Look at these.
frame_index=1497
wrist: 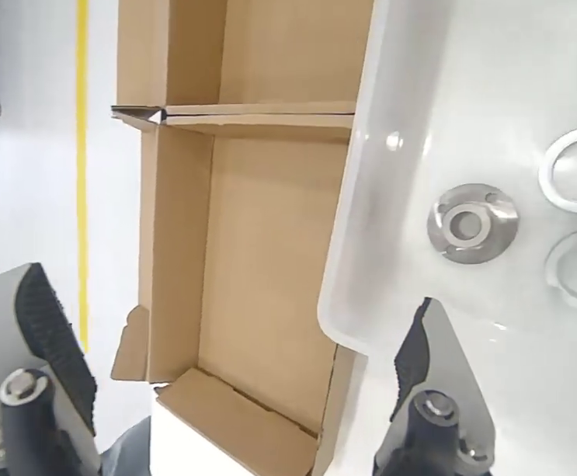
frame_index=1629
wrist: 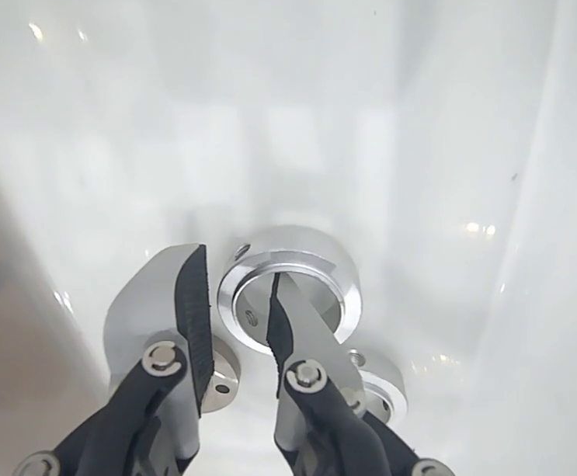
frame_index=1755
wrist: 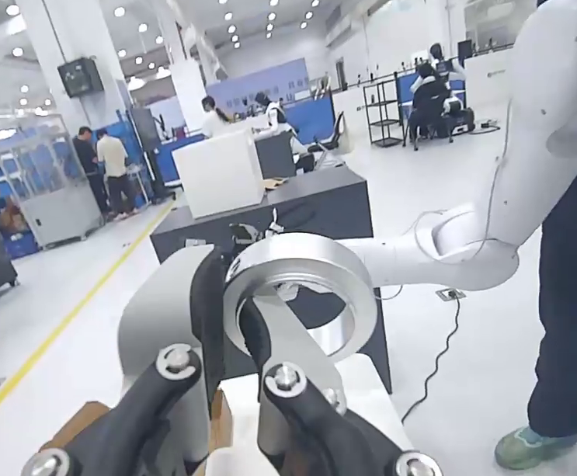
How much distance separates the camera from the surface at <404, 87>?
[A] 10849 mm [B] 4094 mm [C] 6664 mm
C
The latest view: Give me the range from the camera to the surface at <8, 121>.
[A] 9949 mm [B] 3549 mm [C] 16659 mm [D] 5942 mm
D
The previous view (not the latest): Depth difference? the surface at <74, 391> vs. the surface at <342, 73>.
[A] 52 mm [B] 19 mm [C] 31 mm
A
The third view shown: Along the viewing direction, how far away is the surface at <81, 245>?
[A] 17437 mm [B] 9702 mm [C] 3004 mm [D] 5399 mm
D
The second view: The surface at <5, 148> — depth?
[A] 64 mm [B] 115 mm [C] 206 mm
B
